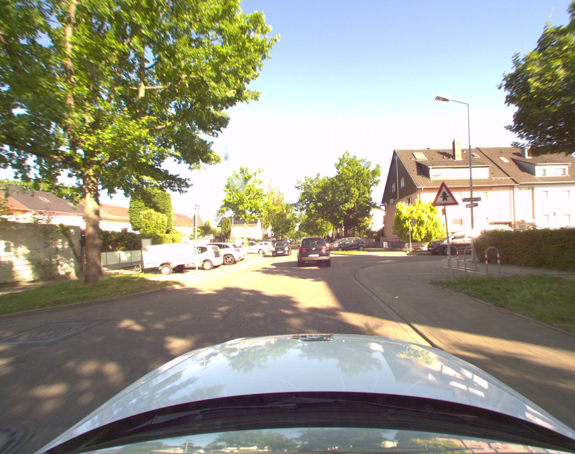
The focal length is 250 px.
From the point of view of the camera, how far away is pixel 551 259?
8.28 metres

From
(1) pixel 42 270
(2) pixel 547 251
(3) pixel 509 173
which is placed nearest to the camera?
(2) pixel 547 251

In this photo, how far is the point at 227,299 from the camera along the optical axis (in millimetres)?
6855

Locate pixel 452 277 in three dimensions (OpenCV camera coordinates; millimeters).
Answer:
(5454, 1647, 7830)

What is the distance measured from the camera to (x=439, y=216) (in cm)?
2228

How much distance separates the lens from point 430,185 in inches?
1038

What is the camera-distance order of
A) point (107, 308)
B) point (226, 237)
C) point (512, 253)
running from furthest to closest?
point (226, 237) > point (512, 253) > point (107, 308)

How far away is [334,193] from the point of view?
34.4m

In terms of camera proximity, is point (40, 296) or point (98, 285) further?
point (98, 285)

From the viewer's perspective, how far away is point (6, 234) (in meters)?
10.8

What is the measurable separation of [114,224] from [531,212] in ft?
186

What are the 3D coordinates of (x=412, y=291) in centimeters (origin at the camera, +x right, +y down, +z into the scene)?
(341, 173, 650)

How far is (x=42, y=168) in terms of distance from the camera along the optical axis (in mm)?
10409

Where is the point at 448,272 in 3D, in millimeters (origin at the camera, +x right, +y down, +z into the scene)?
(6025, 1678, 8854)

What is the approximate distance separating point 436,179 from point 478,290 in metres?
25.3

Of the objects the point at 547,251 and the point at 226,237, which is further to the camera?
the point at 226,237

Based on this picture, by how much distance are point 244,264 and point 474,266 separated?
13821 millimetres

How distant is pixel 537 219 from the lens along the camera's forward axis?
25.3m

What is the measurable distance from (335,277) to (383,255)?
12644 mm

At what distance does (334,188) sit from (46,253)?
34.9 meters

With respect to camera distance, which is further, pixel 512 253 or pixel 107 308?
pixel 512 253

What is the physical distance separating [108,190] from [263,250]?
21.2 m

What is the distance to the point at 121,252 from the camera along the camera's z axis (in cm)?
1616
